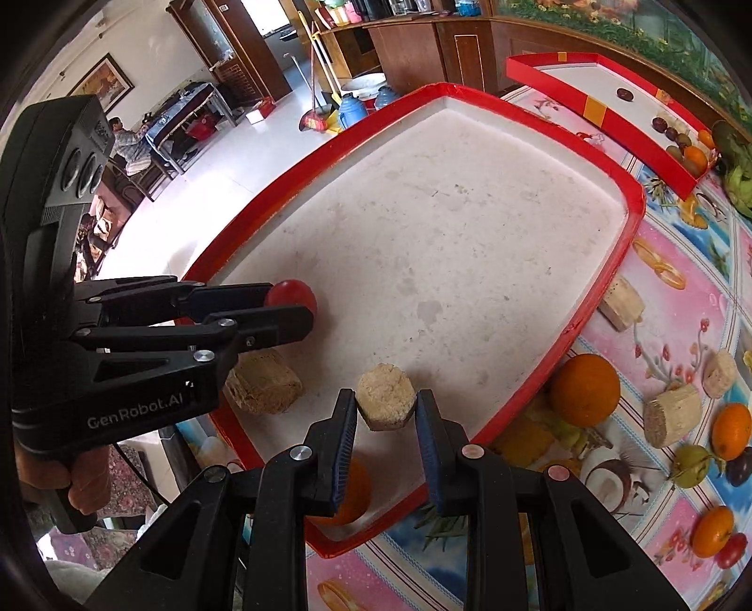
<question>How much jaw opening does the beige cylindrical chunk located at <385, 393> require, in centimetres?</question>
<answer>2.3</answer>
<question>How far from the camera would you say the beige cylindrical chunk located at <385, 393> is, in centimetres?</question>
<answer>11.2</answer>
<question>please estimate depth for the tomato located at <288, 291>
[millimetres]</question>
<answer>145</answer>
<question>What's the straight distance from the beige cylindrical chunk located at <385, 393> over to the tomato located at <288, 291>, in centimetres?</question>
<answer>7.5</answer>
